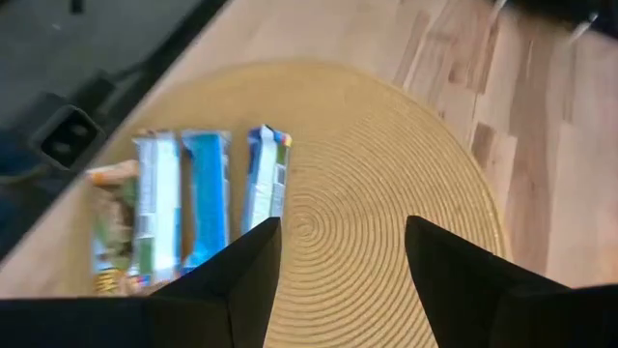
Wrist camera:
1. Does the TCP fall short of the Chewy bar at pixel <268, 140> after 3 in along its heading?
yes
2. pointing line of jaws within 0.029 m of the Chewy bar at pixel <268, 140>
no
